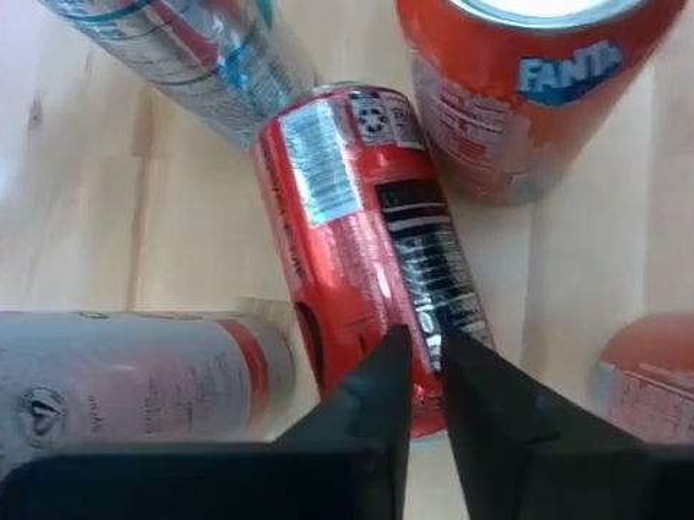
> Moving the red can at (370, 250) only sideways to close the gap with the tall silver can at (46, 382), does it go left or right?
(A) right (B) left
B
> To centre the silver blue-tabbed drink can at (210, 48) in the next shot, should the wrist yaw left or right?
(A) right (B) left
B
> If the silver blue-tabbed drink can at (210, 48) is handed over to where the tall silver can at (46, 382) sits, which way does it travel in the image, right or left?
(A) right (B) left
B
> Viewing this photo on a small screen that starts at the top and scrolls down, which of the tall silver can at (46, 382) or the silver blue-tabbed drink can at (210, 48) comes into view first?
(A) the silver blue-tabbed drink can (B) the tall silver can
A
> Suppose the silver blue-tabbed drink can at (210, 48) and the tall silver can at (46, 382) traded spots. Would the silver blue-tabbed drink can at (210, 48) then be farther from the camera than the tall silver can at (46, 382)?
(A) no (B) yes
A
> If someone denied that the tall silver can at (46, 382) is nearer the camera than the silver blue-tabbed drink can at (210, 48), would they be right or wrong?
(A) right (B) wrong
B
